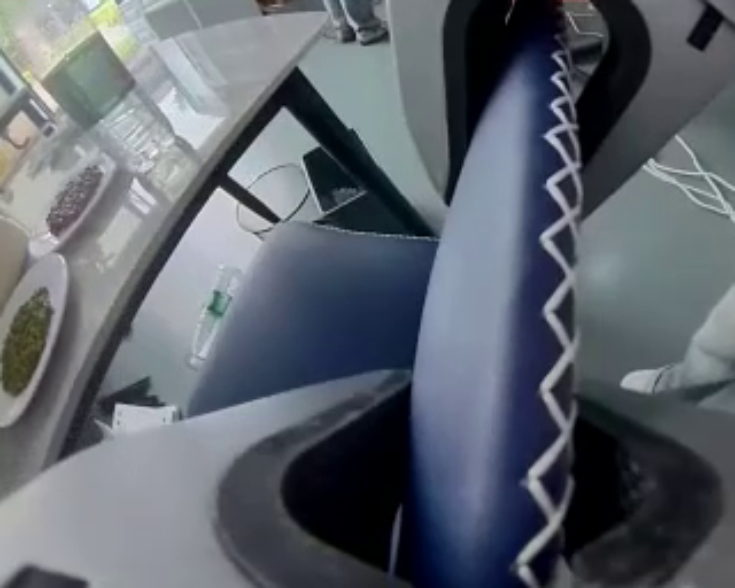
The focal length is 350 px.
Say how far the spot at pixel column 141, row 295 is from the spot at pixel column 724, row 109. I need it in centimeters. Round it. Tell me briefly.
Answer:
Around 166cm.
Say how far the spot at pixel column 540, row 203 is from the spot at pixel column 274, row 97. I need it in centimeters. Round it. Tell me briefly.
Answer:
Around 37cm.
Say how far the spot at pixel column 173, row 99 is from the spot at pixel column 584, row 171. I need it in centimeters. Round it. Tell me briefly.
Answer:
Around 46cm.
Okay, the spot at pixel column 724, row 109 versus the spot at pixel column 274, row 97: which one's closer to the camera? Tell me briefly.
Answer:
Looks like the spot at pixel column 274, row 97.
